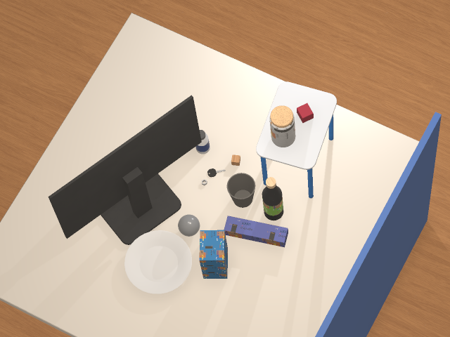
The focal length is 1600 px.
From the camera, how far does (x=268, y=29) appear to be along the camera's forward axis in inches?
230.35

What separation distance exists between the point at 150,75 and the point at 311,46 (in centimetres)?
90.5

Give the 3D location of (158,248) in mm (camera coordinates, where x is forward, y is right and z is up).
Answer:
(4865, -202, -244)

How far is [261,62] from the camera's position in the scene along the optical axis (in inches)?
228.27

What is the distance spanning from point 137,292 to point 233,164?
0.502 meters

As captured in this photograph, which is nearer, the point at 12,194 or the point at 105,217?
the point at 105,217

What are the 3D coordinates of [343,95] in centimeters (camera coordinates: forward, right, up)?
(572.4, 42.3, 26.2)

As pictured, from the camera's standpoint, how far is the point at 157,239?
4869 mm

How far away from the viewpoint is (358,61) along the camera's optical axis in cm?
577.5

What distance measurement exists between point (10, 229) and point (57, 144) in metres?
0.314

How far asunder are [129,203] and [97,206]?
0.231 meters

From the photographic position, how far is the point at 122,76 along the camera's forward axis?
16.780ft

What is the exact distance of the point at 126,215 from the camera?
4.909 m

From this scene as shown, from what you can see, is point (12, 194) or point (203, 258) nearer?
point (203, 258)

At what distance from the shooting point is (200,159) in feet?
16.338

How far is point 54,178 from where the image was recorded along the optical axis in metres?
4.986
